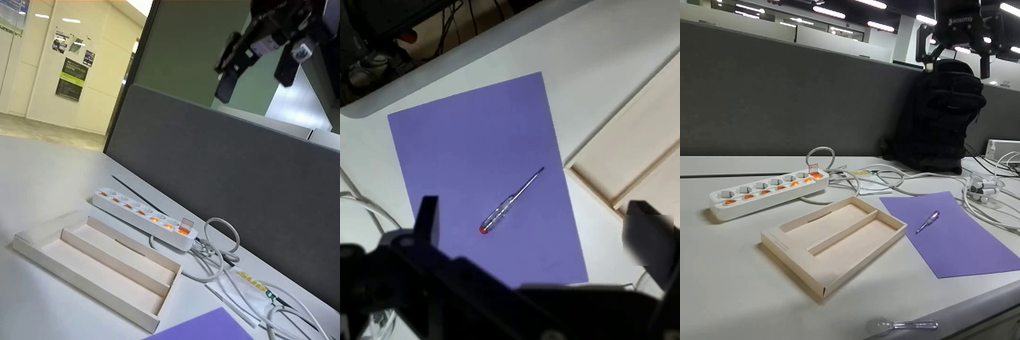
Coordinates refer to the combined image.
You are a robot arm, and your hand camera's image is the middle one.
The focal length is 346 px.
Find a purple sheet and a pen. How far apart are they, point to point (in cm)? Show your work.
Purple sheet: at (467, 166), depth ≈ 55.4 cm
Pen: at (504, 207), depth ≈ 54.7 cm
Gap across the image ≈ 8.7 cm
Depth gap = 55.4 - 54.7 = 0.7 cm
Distance = √(gap across the image² + depth gap²) = √(8.7² + 0.7²) = 8.7 cm
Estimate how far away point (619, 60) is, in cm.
47.1
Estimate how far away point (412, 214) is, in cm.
59.5
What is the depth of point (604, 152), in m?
0.49
